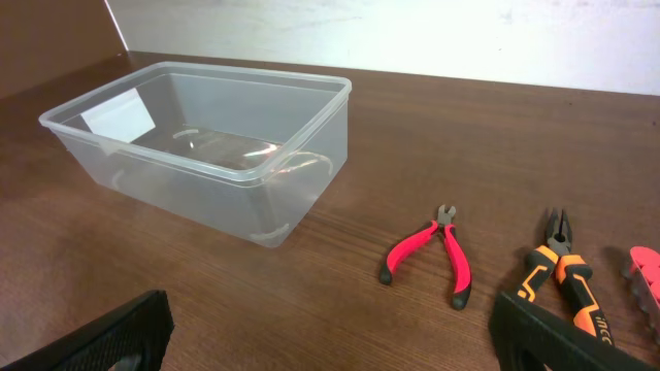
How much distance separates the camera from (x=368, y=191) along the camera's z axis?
37.1 cm

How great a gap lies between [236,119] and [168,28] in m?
0.556

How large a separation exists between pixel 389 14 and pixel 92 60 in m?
0.832

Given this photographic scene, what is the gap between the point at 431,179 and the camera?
37.4 cm

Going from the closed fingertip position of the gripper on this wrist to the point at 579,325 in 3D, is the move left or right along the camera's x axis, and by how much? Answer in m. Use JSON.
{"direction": "right", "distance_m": 0.169}

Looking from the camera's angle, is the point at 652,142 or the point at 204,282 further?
the point at 652,142

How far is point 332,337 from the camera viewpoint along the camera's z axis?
0.809 ft

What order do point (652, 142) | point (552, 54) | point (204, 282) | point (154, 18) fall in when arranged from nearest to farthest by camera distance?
point (204, 282) < point (652, 142) < point (552, 54) < point (154, 18)

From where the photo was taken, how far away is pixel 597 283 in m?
0.256

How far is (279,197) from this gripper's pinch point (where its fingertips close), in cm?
19.6

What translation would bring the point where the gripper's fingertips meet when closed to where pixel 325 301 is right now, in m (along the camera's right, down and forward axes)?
(-0.001, 0.060, 0.175)

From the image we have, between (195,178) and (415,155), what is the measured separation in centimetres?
25.9

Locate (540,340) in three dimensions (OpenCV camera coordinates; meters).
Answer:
(0.047, 0.034, 0.073)

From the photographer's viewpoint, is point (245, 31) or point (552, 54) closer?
point (552, 54)

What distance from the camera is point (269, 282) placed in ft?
0.953

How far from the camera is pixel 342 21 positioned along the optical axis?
2.039 feet

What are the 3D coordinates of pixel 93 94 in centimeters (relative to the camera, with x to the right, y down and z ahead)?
(-29.3, -11.3, 41.5)

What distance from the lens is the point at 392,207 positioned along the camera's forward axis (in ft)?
1.137

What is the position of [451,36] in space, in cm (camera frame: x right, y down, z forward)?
(20.4, -24.3, 54.7)

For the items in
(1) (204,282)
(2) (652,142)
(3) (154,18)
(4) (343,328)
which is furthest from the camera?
(3) (154,18)

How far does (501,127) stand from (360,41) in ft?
1.041

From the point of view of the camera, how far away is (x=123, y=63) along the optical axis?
34.99 inches

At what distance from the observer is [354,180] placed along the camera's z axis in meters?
0.387

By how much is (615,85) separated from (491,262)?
0.404 m

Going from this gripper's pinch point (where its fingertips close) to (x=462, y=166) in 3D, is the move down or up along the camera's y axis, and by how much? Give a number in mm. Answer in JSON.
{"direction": "up", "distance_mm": 56}

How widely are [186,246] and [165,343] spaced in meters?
0.261

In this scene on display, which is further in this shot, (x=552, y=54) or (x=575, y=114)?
(x=552, y=54)
